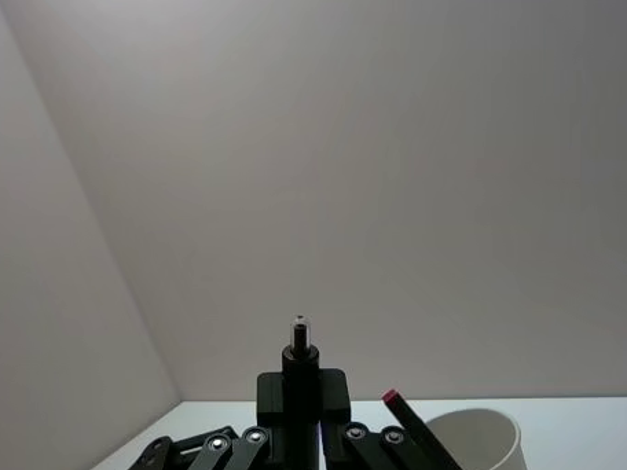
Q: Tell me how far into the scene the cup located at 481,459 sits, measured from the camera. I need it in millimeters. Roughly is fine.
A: 409
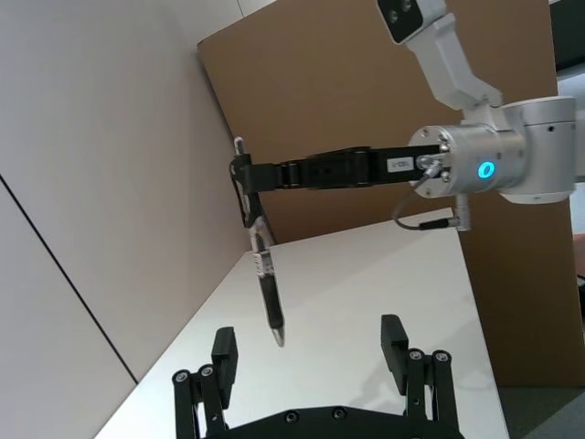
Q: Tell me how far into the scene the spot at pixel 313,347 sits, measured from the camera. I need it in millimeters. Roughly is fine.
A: 520
